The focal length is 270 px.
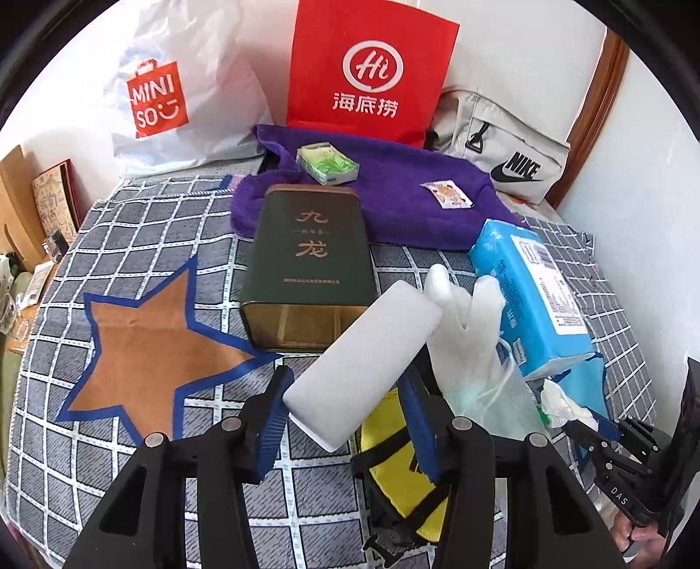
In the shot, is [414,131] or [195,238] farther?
[414,131]

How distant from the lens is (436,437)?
70mm

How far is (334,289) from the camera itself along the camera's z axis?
14.8cm

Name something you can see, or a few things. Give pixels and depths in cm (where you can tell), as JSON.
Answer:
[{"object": "white sponge block", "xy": [363, 363], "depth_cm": 11.2}, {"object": "white glove", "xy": [468, 332], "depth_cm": 16.9}, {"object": "purple towel", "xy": [393, 197], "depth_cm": 31.9}, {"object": "white Miniso bag", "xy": [175, 92]}, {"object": "dark green tin", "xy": [310, 267], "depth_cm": 15.4}, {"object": "green packet", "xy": [328, 162], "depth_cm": 29.9}]

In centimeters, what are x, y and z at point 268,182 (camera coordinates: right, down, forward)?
(-7.6, -12.0, 24.1)

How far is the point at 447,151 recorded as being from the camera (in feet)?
1.310

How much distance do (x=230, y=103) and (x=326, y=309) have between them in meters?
0.294

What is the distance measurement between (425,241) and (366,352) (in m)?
0.187

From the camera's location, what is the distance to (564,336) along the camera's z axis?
0.169 metres

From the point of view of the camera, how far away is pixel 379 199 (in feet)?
1.013

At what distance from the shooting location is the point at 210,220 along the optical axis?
24.8 cm

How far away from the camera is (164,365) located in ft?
0.522

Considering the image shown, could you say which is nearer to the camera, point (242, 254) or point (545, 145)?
point (242, 254)

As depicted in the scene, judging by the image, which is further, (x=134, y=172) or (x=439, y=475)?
(x=134, y=172)

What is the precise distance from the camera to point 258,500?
4.89 inches

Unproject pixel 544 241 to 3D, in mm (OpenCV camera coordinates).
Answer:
(355, -112, 373)

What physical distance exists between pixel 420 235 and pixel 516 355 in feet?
0.487

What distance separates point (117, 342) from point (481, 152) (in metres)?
0.554
